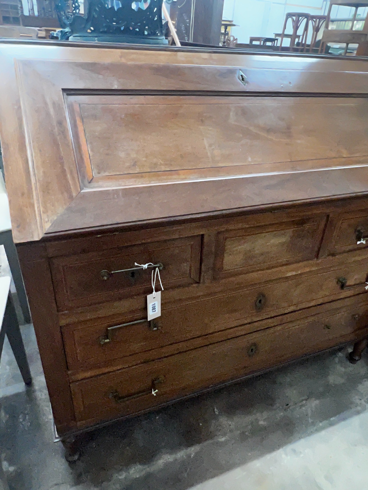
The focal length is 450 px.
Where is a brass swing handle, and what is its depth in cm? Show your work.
Location: (131, 270)
Endpoints: (99, 275), (163, 265)
Size in the image = √((163 − 99)² + (275 − 265)²) = 65 px
Physical size ≈ 10.9 cm
Distance = focal length × physical size / size in the image = 450 × 10.9 / 65 = 75.5 cm
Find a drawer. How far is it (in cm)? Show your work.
Location: (122, 285)
Endpoints: (54, 285), (200, 256)
Size in the image = √((200 − 54)² + (285 − 256)²) = 149 px
Physical size ≈ 25.9 cm
Distance = focal length × physical size / size in the image = 450 × 25.9 / 149 = 78.2 cm
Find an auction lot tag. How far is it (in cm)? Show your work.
Location: (153, 305)
Endpoints: (152, 319), (156, 291)
Size in the image = √((156 − 152)² + (319 − 291)²) = 28 px
Physical size ≈ 5.3 cm
Distance = focal length × physical size / size in the image = 450 × 5.3 / 28 = 85.2 cm
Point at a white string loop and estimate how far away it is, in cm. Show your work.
Location: (152, 277)
Endpoints: (144, 263), (162, 290)
Size in the image = √((162 − 144)² + (290 − 263)²) = 32 px
Physical size ≈ 5.7 cm
Distance = focal length × physical size / size in the image = 450 × 5.7 / 32 = 80.2 cm
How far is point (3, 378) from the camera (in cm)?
123.1
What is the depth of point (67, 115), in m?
0.80
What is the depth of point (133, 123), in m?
0.84
